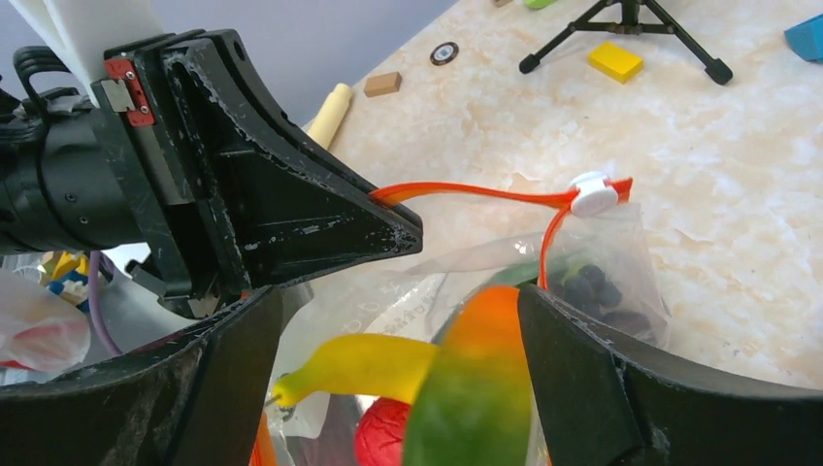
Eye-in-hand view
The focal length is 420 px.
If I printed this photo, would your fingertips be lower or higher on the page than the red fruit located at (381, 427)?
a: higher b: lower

a

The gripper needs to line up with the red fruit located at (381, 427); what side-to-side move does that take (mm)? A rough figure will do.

14 mm to the left

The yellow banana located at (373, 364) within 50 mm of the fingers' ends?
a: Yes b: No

b

